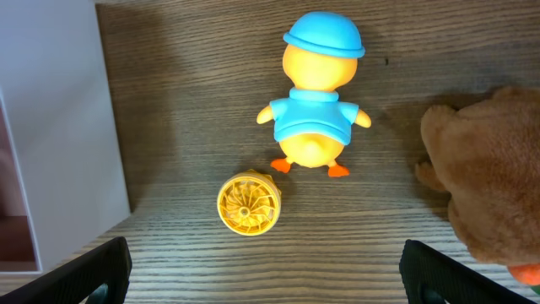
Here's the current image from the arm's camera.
Query: If we keep only the pixel columns to the right of the yellow toy wheel's center, is the brown plush toy's center kept?
A: no
B: yes
Result: B
Query: To get the yellow toy wheel sliding toward the brown plush toy, which side of it do I hit, left or right, camera view?
A: right
B: left
Result: B
